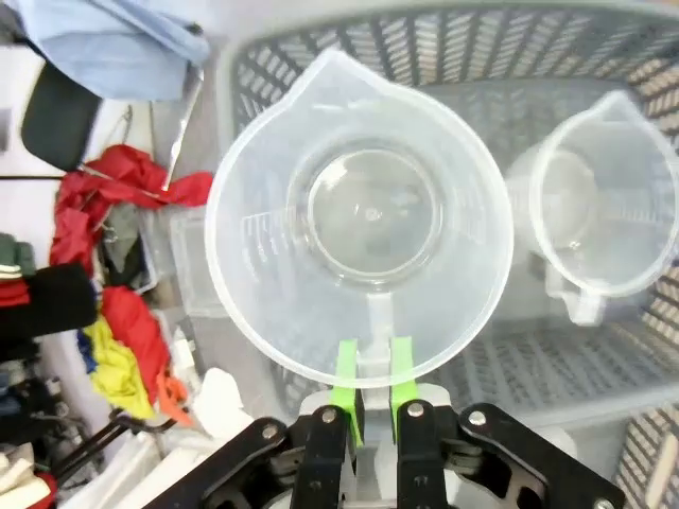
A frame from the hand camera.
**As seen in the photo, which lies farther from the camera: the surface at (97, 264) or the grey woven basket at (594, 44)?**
The surface at (97, 264) is farther.

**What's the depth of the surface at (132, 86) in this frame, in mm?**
Looks like 968 mm.

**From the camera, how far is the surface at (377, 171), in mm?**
190 mm from the camera.

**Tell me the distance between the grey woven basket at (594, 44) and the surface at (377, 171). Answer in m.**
My estimate is 0.167 m.

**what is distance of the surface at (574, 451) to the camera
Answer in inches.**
Roughly 11.3 in.

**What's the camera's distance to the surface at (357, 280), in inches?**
8.0 in from the camera.

